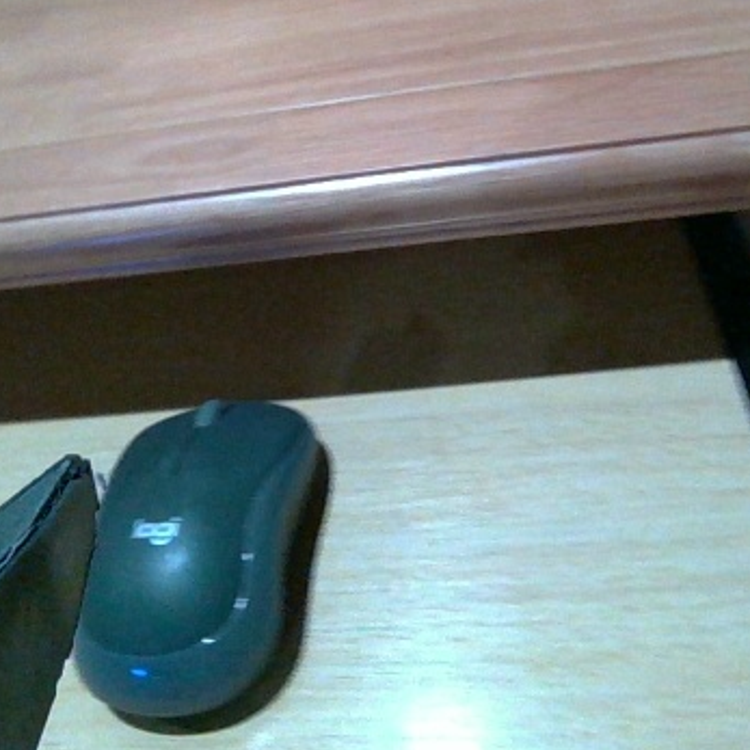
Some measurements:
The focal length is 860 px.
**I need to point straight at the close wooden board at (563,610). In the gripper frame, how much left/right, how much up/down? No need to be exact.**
Right by 43 mm, then down by 114 mm.

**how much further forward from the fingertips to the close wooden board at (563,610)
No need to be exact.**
About 78 mm.

